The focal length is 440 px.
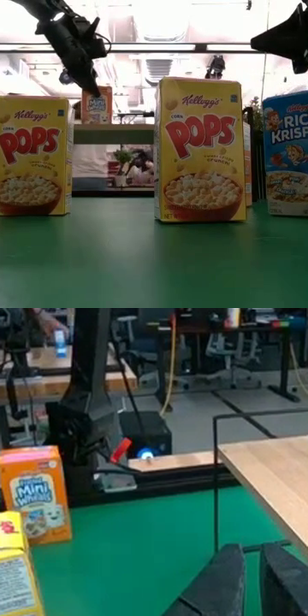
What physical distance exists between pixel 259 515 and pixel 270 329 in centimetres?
434.0

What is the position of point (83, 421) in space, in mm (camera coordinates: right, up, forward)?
(-95, 55, 650)

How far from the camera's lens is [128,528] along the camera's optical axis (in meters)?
0.64

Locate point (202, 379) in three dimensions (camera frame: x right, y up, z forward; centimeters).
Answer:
(57.5, 94.9, 521.1)

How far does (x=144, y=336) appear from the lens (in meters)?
4.66

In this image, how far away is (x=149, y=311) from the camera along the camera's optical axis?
4411mm

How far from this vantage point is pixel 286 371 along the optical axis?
16.074 feet

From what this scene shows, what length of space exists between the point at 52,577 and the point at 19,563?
0.18 m

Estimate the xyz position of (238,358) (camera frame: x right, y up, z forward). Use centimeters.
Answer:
(99.2, 118.2, 513.6)

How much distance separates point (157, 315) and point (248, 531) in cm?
410.9

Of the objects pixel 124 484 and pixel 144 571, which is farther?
pixel 124 484

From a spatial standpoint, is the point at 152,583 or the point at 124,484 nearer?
the point at 152,583

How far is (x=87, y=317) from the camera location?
0.61m

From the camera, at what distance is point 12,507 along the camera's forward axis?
1.913 ft

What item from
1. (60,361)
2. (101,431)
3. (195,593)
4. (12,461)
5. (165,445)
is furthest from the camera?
(165,445)

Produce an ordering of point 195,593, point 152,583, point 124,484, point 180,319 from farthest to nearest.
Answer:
point 180,319, point 124,484, point 152,583, point 195,593

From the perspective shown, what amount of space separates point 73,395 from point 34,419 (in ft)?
3.79

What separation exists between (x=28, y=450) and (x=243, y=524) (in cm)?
30.2

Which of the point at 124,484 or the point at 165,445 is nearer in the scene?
the point at 124,484

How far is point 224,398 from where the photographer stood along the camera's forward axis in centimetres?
471.8

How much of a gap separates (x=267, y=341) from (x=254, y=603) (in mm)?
4978

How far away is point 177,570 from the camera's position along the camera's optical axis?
1.737 feet

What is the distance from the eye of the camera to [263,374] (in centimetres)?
518.7
